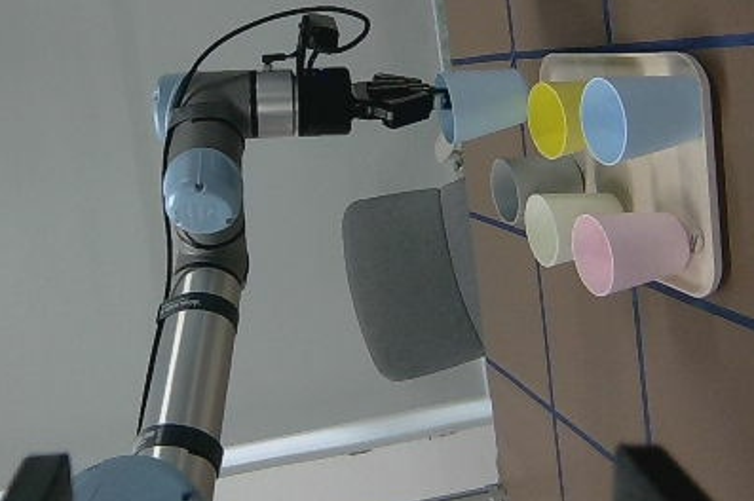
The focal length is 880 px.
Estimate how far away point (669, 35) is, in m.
0.791
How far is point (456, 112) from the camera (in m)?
0.941
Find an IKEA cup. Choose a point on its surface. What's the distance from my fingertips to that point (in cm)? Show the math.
Where the fingertips would meet: at (336, 469), depth ≈ 16.0 cm
IKEA cup: at (633, 114), depth ≈ 72.8 cm
Ahead = object depth - fingertip depth = 72.8 - 16.0 = 56.8 cm
Right of the fingertips ≈ 28.6 cm
Down from the fingertips ≈ -8.8 cm
Distance = √(ahead² + right² + down²) = √(56.8² + 28.6² + (-8.8)²) = 64.2 cm
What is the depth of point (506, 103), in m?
0.964
